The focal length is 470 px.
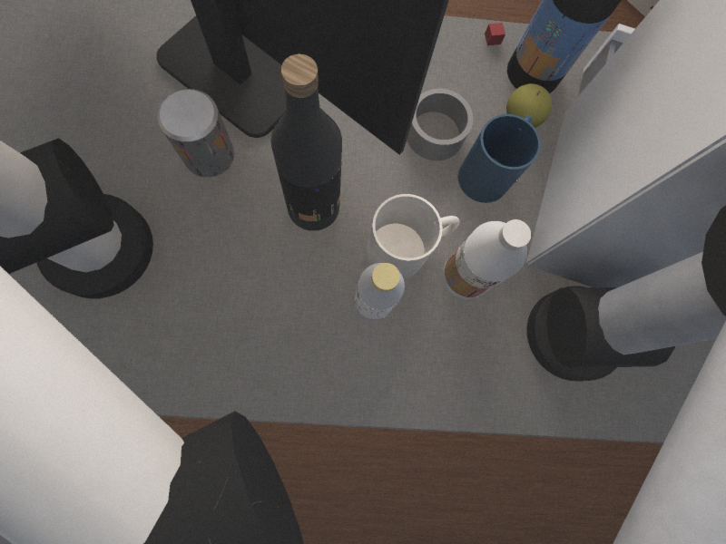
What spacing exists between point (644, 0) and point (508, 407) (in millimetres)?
2077

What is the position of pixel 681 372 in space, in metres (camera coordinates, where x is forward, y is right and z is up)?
(0.654, 0.448, -0.141)

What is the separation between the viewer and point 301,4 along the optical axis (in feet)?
1.617

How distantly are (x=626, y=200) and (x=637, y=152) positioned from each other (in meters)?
0.050

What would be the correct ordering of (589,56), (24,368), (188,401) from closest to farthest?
(24,368) → (188,401) → (589,56)

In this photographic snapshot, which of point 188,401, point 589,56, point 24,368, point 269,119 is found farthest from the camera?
point 589,56

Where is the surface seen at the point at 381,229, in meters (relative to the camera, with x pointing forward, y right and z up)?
(0.672, 0.027, 0.061)

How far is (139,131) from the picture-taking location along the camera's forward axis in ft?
2.259

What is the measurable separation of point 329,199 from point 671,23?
40.9 centimetres

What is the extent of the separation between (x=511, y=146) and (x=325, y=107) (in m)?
0.285

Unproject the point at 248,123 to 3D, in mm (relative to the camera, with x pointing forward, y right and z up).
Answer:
(692, -171, 220)

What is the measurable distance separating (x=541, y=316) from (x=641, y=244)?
158 mm

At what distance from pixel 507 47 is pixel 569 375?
530 millimetres

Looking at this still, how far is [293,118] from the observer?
0.433m

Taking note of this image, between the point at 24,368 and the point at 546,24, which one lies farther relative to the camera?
the point at 546,24

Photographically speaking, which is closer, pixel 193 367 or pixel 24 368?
pixel 24 368

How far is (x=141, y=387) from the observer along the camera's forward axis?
1.978 ft

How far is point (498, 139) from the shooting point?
662mm

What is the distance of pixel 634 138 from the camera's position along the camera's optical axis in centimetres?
47.3

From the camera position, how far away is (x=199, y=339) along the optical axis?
0.622 meters

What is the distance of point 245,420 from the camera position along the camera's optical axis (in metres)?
0.304

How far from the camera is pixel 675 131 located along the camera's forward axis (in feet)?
1.318

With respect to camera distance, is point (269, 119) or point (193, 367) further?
point (269, 119)
